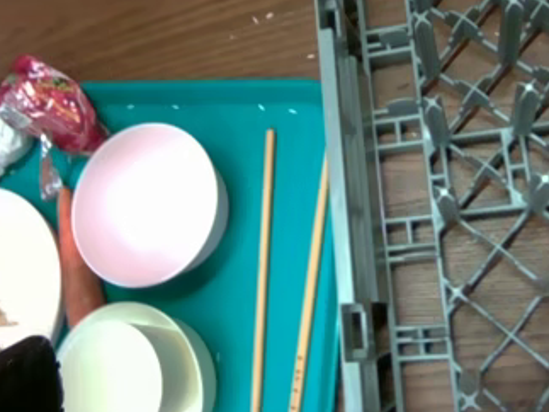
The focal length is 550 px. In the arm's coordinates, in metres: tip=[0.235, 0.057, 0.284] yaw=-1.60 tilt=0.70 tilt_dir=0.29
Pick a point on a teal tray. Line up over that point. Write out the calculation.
Teal tray: at (189, 109)
Going straight down, the gripper lands at: (432, 315)
Gap right in the picture ≈ -0.194 m
Gap up in the picture ≈ 0.162 m
Picture right, in the arm's axes = (cos(yaw), sin(yaw)) = (cos(-1.60), sin(-1.60)) = (-0.029, -1.000)
Picture up, in the arm's axes = (-sin(yaw), cos(yaw)) = (1.000, -0.029)
Move = gap right × picture right + gap up × picture up = -0.194 × (-0.029, -1.000) + 0.162 × (1.000, -0.029) = (0.168, 0.189) m
Goal = tip + move = (0.235, 0.057) + (0.168, 0.189) = (0.403, 0.246) m
Distance to move = √(0.168² + 0.189²) = 0.253 m
Lined up to begin with (within 0.02 m)? 0.253 ≥ 0.02, so no
